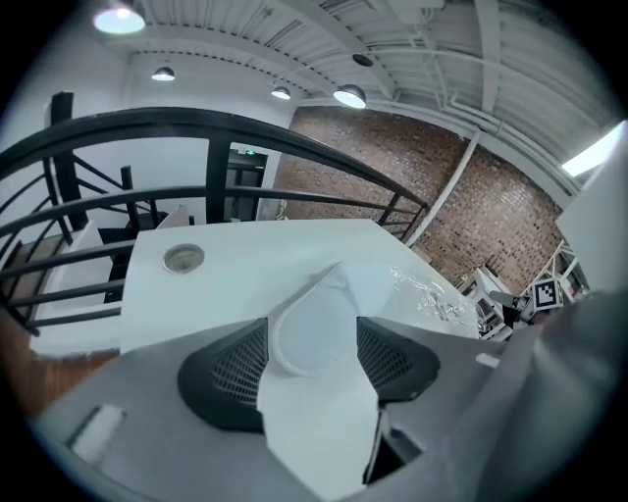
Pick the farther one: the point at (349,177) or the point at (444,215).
point at (349,177)
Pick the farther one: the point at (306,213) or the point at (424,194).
point at (306,213)
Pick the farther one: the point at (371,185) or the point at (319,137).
point at (319,137)
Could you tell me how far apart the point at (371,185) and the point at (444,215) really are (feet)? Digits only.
5.2
